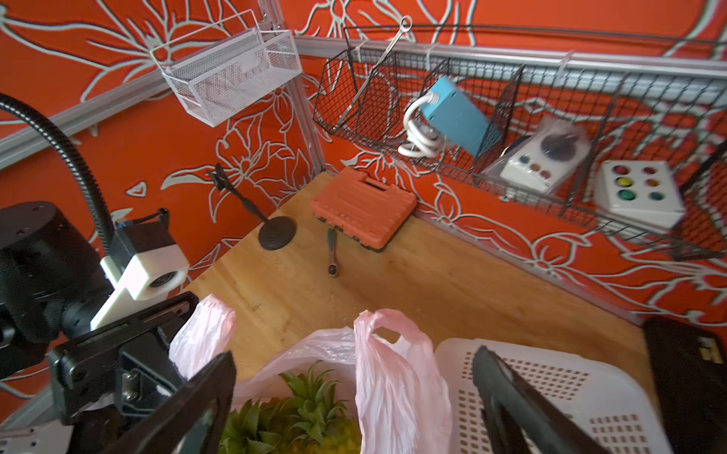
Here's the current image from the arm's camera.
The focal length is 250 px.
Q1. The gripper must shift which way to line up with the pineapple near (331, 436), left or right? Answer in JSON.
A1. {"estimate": "left"}

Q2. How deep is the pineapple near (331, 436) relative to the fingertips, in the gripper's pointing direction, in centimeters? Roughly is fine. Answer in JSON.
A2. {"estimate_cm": 13}

